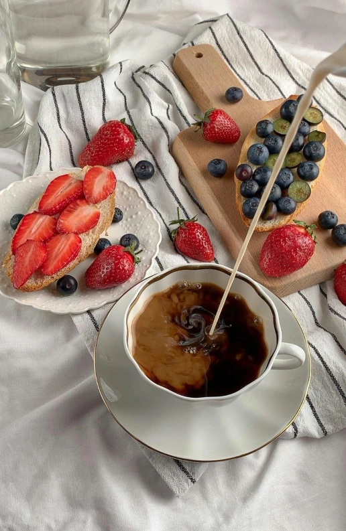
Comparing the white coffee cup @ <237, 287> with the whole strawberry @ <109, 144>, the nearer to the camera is the white coffee cup.
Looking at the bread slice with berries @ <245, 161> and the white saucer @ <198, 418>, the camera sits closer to the white saucer.
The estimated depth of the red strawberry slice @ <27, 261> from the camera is 65 cm.
